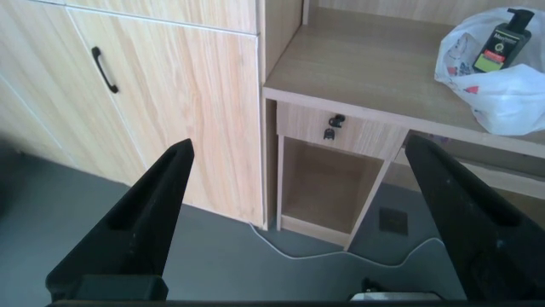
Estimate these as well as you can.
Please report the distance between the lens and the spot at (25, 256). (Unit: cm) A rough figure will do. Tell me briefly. 97 cm or so.
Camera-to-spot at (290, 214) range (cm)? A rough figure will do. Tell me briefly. Roughly 96 cm.
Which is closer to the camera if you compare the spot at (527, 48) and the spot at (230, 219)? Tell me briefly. The spot at (527, 48).
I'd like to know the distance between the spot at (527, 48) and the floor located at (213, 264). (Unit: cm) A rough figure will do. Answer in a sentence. They're about 101 cm apart.
